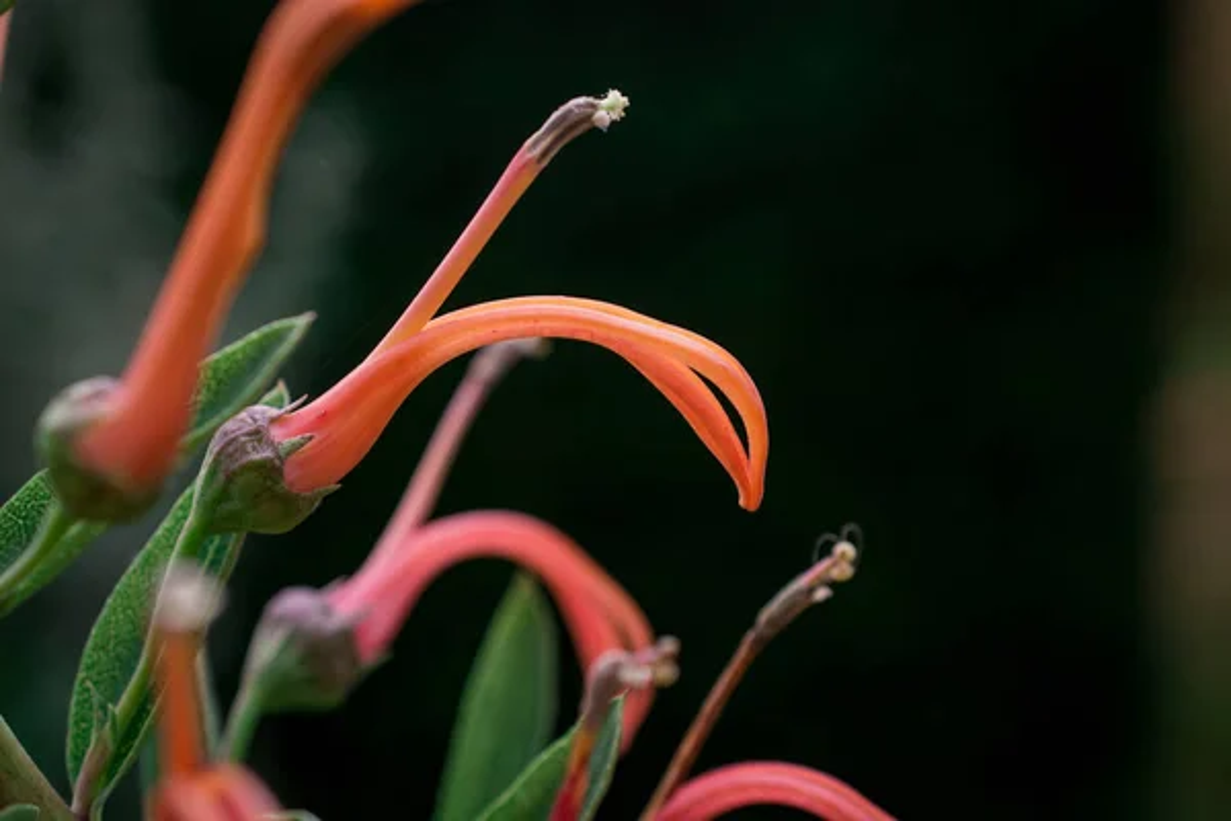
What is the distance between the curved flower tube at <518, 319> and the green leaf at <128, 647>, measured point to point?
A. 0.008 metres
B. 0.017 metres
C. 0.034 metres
C. 0.034 metres
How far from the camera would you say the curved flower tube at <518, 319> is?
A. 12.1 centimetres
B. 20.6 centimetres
A. 12.1 centimetres
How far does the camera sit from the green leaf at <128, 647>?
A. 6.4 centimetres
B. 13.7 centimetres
B. 13.7 centimetres
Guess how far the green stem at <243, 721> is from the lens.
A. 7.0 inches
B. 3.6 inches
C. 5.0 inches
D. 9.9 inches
C. 5.0 inches
